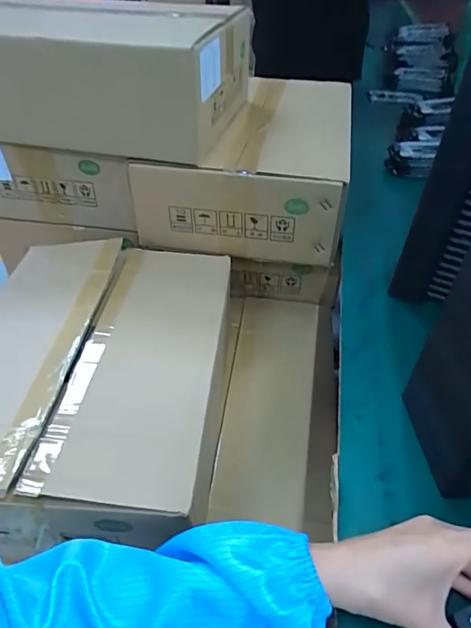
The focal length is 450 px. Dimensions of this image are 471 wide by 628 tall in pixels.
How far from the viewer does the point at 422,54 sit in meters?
1.30

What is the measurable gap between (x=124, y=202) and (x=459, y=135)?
0.49m

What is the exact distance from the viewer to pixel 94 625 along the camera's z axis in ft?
0.95

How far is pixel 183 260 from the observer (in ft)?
2.34

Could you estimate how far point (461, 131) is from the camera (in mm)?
462

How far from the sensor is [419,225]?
534mm

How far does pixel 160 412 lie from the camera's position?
20.05 inches

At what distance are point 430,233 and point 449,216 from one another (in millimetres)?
29

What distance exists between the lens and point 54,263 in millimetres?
694

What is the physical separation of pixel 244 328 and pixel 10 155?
0.47m

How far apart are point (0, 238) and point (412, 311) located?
0.72 meters

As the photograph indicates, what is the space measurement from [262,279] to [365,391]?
0.37 m

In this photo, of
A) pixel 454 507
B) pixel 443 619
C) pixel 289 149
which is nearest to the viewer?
pixel 443 619

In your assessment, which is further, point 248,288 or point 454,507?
point 248,288

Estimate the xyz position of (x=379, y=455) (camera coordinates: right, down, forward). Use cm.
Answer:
(13.7, 13.5, 42.9)

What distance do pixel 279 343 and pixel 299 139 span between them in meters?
0.47

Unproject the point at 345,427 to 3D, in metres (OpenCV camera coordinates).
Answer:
(0.113, 0.116, 0.460)

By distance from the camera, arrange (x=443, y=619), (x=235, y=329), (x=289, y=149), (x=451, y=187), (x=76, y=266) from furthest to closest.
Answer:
1. (x=289, y=149)
2. (x=235, y=329)
3. (x=76, y=266)
4. (x=451, y=187)
5. (x=443, y=619)

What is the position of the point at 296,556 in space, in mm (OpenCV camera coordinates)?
(42, 169, 312)

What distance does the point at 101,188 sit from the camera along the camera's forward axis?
72.1 cm

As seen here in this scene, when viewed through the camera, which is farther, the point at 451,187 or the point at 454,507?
the point at 451,187

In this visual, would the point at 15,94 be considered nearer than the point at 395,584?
No

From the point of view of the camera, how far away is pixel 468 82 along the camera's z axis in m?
0.43
